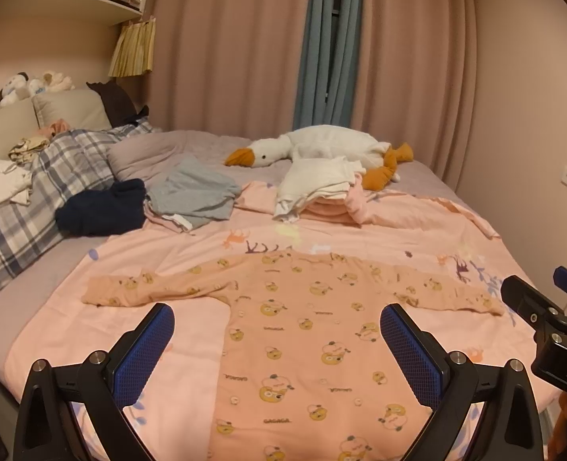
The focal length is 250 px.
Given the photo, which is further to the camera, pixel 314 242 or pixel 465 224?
pixel 465 224

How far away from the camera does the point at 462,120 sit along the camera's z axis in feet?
4.145

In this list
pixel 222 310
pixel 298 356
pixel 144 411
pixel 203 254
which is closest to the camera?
pixel 144 411

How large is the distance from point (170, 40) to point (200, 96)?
49.2cm

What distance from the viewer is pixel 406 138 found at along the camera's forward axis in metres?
1.388

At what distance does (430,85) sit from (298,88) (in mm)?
898

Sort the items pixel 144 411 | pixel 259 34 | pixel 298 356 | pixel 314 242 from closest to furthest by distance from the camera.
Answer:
pixel 144 411
pixel 298 356
pixel 314 242
pixel 259 34

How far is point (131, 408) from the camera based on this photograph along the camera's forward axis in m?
0.216

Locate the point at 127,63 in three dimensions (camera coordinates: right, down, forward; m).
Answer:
(-0.994, -1.086, 1.056)

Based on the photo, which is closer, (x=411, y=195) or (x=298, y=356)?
(x=298, y=356)

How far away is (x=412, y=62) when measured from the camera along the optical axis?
1.132 m

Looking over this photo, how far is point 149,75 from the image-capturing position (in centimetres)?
122.7

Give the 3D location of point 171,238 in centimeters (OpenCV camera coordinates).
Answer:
(-28.8, 2.0, 58.7)

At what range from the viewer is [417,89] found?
1.217 meters

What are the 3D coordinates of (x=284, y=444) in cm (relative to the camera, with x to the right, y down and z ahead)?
(0.3, 26.2, 21.6)

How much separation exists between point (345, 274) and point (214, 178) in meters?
0.508

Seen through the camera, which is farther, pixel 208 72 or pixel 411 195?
pixel 208 72

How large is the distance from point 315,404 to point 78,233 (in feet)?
2.354

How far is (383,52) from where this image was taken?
112.7cm

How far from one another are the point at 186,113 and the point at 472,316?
1756mm

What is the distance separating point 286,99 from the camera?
1346 millimetres

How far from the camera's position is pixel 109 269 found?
0.451 meters

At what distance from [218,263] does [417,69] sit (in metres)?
1.625
